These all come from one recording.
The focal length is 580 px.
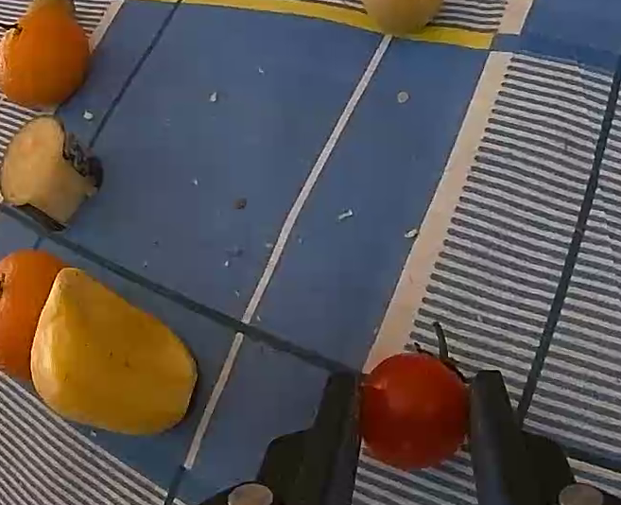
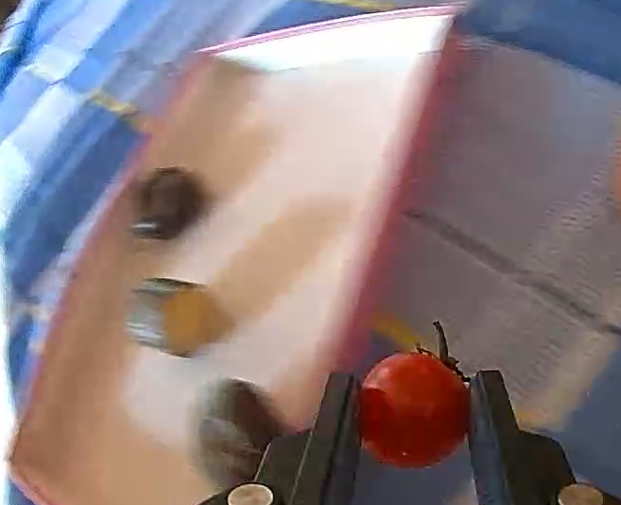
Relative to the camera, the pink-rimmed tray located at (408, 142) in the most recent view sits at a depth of 24.6 cm.
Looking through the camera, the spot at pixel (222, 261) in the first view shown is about 17.2 cm away.
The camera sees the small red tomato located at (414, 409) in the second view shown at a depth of 11.4 cm.
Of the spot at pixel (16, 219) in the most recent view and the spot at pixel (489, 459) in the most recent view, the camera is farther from the spot at pixel (16, 219) in the most recent view.
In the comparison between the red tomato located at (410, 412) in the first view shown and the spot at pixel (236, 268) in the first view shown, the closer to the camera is the red tomato located at (410, 412) in the first view shown.
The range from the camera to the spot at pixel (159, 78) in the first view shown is 21.0 cm.
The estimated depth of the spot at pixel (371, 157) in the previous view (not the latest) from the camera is 16.7 cm.
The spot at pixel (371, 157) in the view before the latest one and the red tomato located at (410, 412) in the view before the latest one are 7.9 cm apart.
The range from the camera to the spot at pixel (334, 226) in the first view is 16.3 cm.
